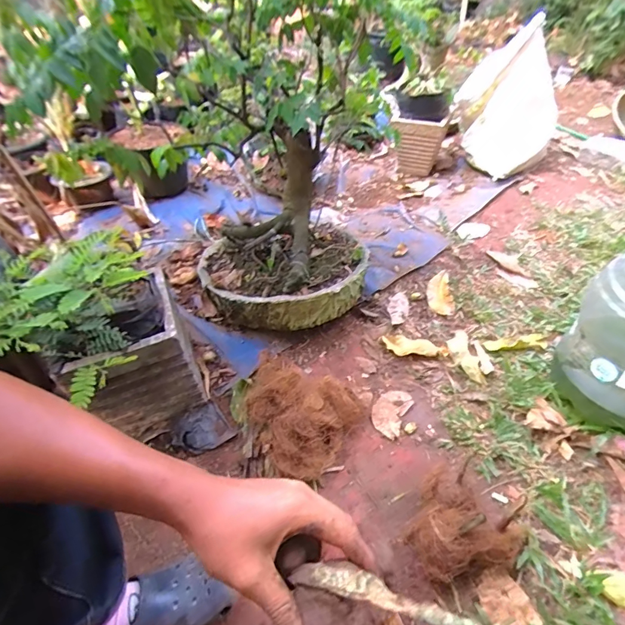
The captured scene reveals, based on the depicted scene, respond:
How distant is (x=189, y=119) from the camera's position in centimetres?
98.9

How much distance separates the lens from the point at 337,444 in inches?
29.16

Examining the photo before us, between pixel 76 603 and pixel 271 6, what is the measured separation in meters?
0.965

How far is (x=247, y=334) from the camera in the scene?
3.139ft

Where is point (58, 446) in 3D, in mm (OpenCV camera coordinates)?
(-185, 97, 283)

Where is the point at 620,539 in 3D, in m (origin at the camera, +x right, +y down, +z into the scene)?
(0.534, 0.393, 0.675)

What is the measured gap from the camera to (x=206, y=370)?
2.965 feet

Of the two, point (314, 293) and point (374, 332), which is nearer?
point (314, 293)

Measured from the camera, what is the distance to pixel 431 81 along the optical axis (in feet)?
4.562

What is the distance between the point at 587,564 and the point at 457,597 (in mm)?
226

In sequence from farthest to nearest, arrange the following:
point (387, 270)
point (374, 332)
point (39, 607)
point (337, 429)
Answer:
point (387, 270) > point (374, 332) > point (337, 429) > point (39, 607)

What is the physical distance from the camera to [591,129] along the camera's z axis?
76.77 inches

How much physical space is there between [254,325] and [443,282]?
0.572m

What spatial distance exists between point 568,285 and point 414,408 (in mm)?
654

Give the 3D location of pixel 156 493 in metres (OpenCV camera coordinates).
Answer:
(-0.120, 0.138, 0.298)

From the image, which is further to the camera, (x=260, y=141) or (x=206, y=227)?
(x=260, y=141)

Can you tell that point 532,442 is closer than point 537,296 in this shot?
Yes

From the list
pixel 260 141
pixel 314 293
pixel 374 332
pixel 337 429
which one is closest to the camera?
pixel 337 429

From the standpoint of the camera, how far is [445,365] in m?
0.937

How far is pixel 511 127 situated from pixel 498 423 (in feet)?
4.437

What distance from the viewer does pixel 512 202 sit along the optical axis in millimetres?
1453

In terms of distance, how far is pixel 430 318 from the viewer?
1.058m

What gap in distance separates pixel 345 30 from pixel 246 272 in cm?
55.2
